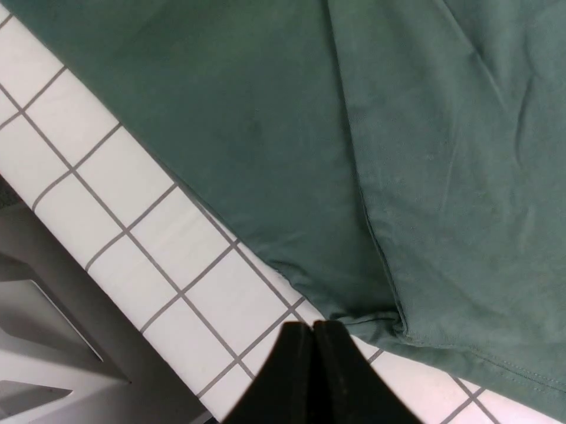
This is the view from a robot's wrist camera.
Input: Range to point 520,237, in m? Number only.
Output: 0.277
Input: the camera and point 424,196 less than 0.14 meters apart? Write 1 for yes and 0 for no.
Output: 0
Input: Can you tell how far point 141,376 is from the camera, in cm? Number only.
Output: 57.1
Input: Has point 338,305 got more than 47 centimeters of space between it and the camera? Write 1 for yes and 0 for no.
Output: 0
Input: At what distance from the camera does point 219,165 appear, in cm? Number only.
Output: 30.5
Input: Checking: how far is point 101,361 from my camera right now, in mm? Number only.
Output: 528
